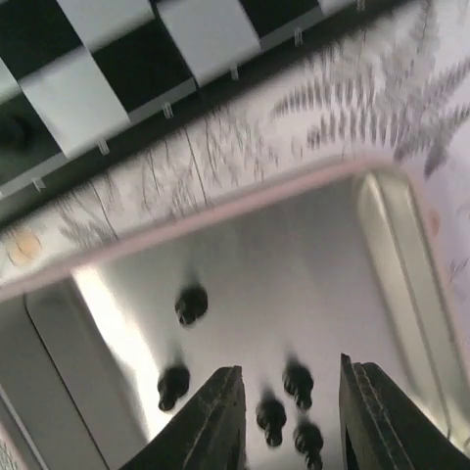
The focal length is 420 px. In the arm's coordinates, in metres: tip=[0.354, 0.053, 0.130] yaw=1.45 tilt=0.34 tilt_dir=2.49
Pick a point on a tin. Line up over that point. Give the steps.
Tin: at (247, 245)
Where the gripper would land: (261, 272)
Error right in the picture ≈ -0.007 m
Error up in the picture ≈ 0.014 m
Picture right, in the arm's axes = (cos(yaw), sin(yaw)) = (cos(1.45), sin(1.45)) = (0.121, 0.993)
Picture up, in the arm's axes = (-sin(yaw), cos(yaw)) = (-0.993, 0.121)
Move = error right * picture right + error up * picture up = -0.007 * (0.121, 0.993) + 0.014 * (-0.993, 0.121) = (-0.015, -0.005) m
Target = tip + move = (0.354, 0.053) + (-0.015, -0.005) = (0.339, 0.048) m
Length of the move = sqrt((-0.015)^2 + (-0.005)^2) = 0.016 m
Lined up before moving (within 0.02 m)? 0.016 < 0.02, so yes
